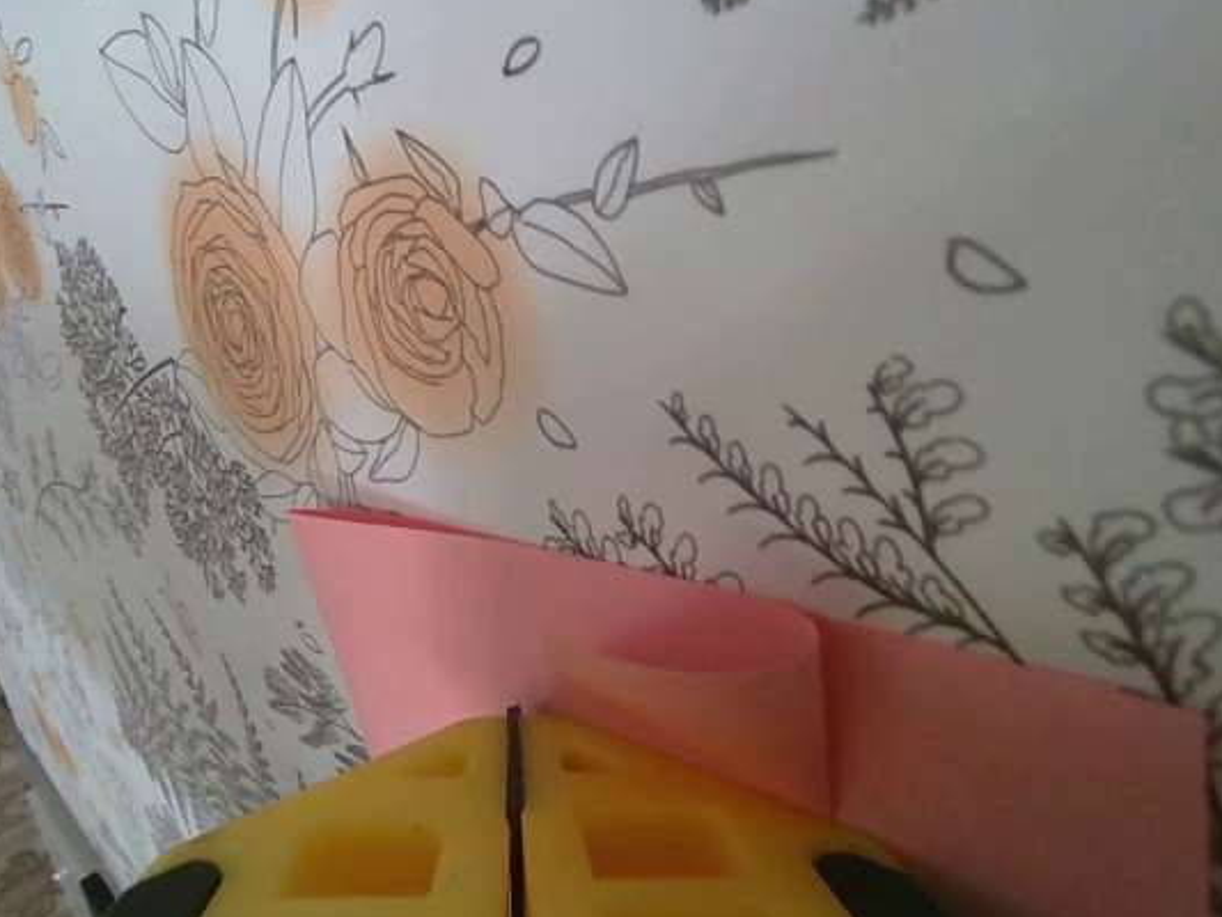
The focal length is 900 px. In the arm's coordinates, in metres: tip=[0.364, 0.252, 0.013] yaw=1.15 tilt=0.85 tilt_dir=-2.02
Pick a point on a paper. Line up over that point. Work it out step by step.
Paper: pixel (1037, 794)
Where the gripper would land: (540, 740)
Gap right in the picture ≈ 0.044 m
Gap up in the picture ≈ 0.027 m (as if seen from straight overhead; perspective puts the point's pixel below the landing spot)
Picture right, in the arm's axes = (cos(yaw), sin(yaw)) = (cos(1.15), sin(1.15)) = (0.408, 0.913)
Picture up, in the arm's axes = (-sin(yaw), cos(yaw)) = (-0.913, 0.408)
Move = gap right × picture right + gap up × picture up = 0.044 × (0.408, 0.913) + 0.027 × (-0.913, 0.408) = (-0.007, 0.051) m
Target = tip + move = (0.364, 0.252) + (-0.007, 0.051) = (0.357, 0.303) m
Length of the move = √((-0.007)² + 0.051²) = 0.051 m
Lined up to begin with (within 0.02 m)? 0.051 ≥ 0.02, so no
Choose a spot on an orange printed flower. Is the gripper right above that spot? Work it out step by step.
Orange printed flower: pixel (237, 287)
Where the gripper would land: (540, 740)
Gap right in the picture ≈ -0.055 m
Gap up in the picture ≈ 0.039 m
Picture right, in the arm's axes = (cos(yaw), sin(yaw)) = (cos(1.15), sin(1.15)) = (0.408, 0.913)
Picture up, in the arm's axes = (-sin(yaw), cos(yaw)) = (-0.913, 0.408)
Move = gap right × picture right + gap up × picture up = -0.055 × (0.408, 0.913) + 0.039 × (-0.913, 0.408) = (-0.058, -0.034) m
Target = tip + move = (0.364, 0.252) + (-0.058, -0.034) = (0.306, 0.218) m
Length of the move = √((-0.058)² + (-0.034)²) = 0.067 m
Lined up (within 0.02 m)? 0.067 ≥ 0.02, so no
